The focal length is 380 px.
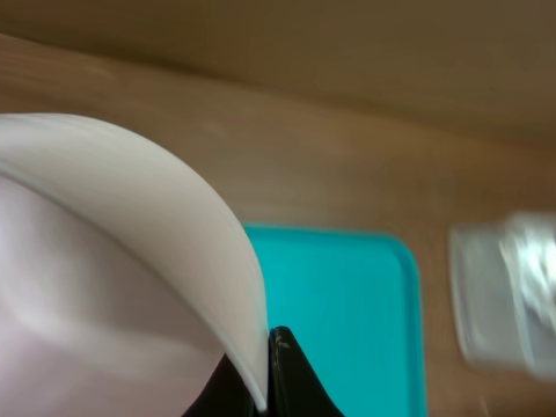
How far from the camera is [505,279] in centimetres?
58.6

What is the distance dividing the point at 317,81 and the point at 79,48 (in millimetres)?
319

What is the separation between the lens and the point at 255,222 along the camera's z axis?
0.497 metres

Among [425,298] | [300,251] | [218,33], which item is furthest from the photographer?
[425,298]

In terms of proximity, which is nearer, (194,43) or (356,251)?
(194,43)

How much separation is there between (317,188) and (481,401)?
37.5cm

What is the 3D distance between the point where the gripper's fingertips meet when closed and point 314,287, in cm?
41.1

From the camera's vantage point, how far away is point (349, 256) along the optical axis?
1.706 ft

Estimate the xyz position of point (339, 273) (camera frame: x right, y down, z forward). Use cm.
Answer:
(8.3, 8.8, 51.1)

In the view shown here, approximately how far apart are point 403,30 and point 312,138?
186 millimetres

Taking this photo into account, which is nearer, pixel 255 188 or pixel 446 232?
pixel 255 188

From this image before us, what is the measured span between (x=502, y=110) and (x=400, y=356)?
0.391 m

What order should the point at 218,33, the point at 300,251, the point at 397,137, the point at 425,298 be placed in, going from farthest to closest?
the point at 397,137, the point at 425,298, the point at 300,251, the point at 218,33

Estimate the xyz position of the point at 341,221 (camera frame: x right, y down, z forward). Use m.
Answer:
(0.088, 0.019, 0.532)

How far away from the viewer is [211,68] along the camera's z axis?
0.512m

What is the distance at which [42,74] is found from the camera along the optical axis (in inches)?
18.12

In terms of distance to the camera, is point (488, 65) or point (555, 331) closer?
point (488, 65)

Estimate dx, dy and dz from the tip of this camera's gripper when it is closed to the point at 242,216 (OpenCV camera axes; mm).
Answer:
(-42, -24, 400)

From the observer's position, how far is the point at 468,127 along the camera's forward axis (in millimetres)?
628

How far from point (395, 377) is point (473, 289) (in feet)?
0.599

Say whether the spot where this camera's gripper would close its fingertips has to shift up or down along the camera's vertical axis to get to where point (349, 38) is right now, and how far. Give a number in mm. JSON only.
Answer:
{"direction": "up", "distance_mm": 230}

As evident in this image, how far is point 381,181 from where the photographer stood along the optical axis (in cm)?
56.7

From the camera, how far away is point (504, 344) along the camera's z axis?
0.560 m

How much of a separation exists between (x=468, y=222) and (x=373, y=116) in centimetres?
22.3

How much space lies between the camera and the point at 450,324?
21.42 inches

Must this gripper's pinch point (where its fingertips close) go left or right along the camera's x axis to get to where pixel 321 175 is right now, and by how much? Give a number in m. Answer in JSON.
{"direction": "right", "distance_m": 0.066}

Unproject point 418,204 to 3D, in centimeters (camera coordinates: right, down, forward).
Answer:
(21.2, -0.6, 57.6)
